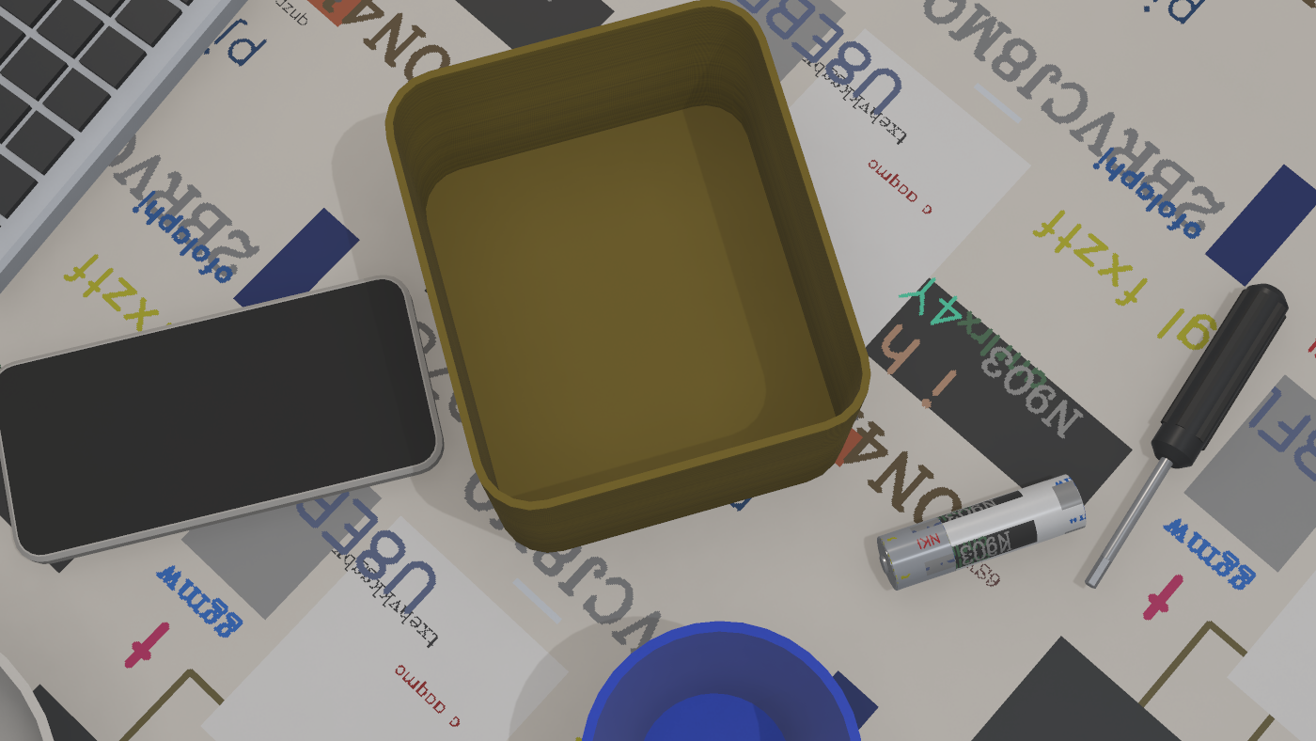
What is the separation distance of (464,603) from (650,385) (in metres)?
0.09

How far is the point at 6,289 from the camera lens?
25.20 inches

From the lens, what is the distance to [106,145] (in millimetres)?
639

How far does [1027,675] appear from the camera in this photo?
0.61 meters

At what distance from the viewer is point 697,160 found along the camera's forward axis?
0.65 metres

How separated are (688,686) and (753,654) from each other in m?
0.04

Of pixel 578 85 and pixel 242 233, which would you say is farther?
pixel 242 233

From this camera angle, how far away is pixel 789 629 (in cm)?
61.2

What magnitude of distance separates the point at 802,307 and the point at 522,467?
0.11 meters

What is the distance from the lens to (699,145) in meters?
0.65

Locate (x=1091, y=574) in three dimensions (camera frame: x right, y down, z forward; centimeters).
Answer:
(13.9, 6.5, 60.6)

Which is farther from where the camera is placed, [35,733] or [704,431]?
[704,431]

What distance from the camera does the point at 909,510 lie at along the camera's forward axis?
62.1cm

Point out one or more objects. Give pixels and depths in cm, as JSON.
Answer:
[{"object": "phone", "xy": [215, 419], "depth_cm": 62.1}, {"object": "screwdriver", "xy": [1205, 399], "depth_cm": 61.3}]

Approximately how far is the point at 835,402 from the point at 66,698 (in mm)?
266

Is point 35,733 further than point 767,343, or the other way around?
point 767,343

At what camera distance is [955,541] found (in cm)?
60.0

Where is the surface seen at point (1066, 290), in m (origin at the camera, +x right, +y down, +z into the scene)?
(0.138, -0.027, 0.639)
